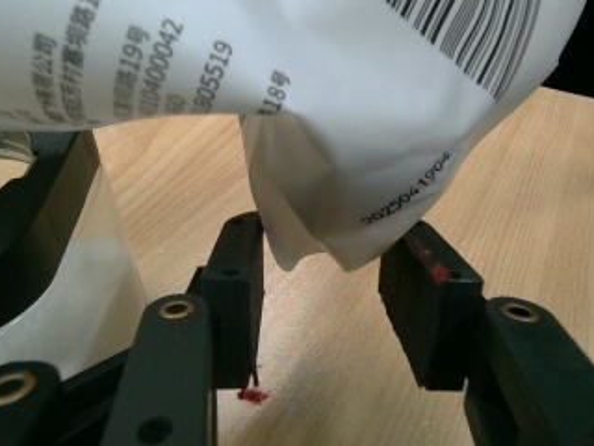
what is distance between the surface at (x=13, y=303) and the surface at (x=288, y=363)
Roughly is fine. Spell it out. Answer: Nine centimetres.
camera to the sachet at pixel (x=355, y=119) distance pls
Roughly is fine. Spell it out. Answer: Six centimetres.
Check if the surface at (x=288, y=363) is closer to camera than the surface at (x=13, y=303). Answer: Nope.
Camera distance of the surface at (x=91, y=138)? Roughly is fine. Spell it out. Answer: Eleven centimetres.
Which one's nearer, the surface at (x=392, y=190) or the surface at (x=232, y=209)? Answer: The surface at (x=392, y=190).
